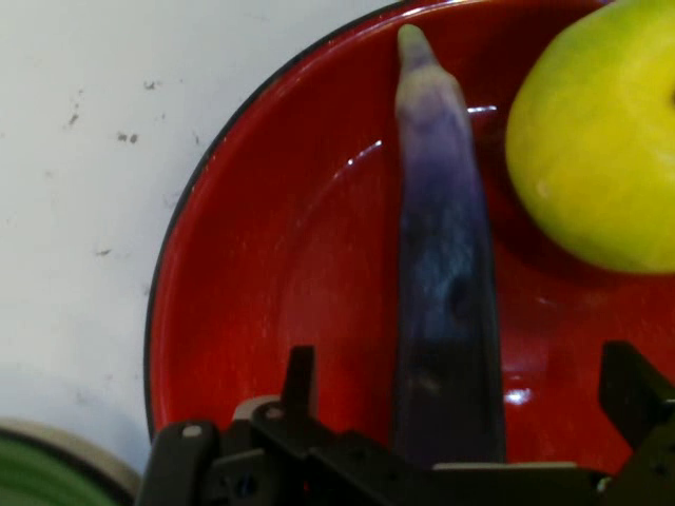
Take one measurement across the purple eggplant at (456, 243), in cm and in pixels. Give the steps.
Real size ≈ 3.0 cm
Edges: (399, 246), (491, 242)
Size in pixels = √((491 - 399)² + (246 - 242)²) = 92 px
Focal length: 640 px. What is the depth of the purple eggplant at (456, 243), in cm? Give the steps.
Distance = focal length × real size / size in pixels = 640 × 3.0 / 92 = 20.9 cm
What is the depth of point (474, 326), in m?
0.199
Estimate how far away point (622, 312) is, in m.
0.232
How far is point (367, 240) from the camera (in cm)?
24.8
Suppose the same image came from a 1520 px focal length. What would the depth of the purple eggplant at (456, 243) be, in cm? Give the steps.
Distance = focal length × real size / size in pixels = 1520 × 3.0 / 92 = 49.6 cm
